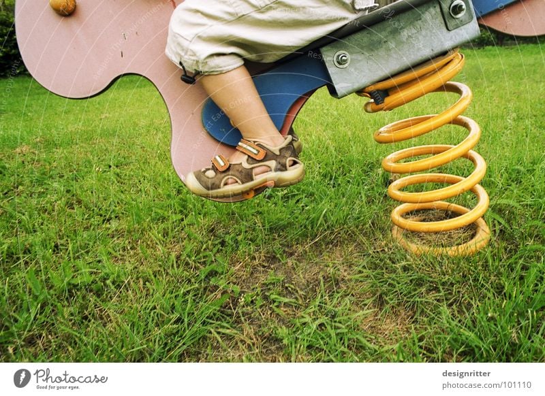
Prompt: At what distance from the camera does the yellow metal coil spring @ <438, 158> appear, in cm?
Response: approx. 100.2 centimeters

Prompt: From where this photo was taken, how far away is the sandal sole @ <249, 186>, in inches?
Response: approx. 38.5 inches

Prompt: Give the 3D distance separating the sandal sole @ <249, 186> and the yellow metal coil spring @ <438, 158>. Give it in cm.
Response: approx. 31.3 centimeters

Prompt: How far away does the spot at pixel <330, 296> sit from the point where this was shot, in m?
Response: approx. 0.996 meters

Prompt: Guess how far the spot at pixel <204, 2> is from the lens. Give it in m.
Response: approx. 0.919 meters

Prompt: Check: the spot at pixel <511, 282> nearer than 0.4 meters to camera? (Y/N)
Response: N

